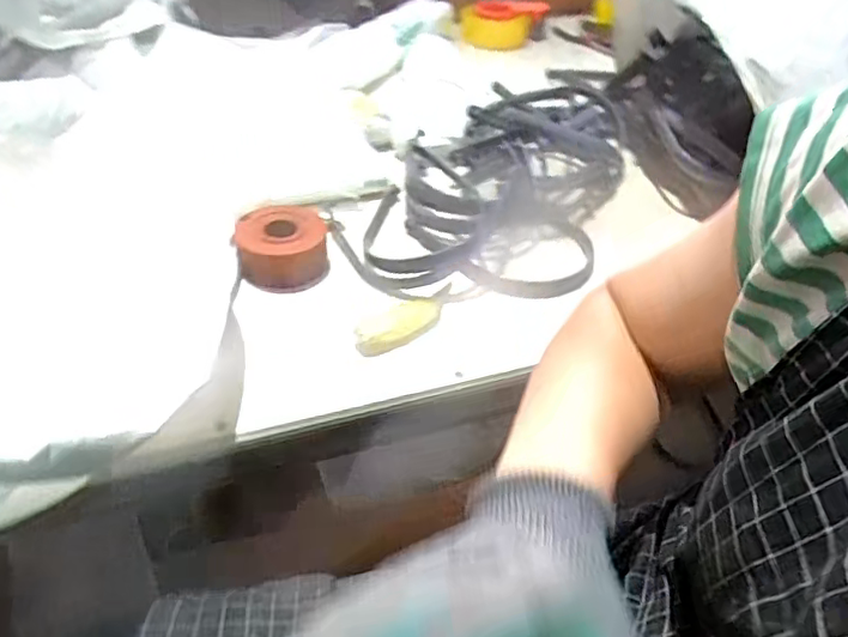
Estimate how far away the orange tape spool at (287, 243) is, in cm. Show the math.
Endpoints: (232, 241), (326, 241)
Actual size: about 10.7 cm
Apparent size = 326 - 232 = 94 px
Focal length: about 670 px
Depth = focal length * actual size / apparent size = 670 * 10.7 / 94 = 76.3 cm
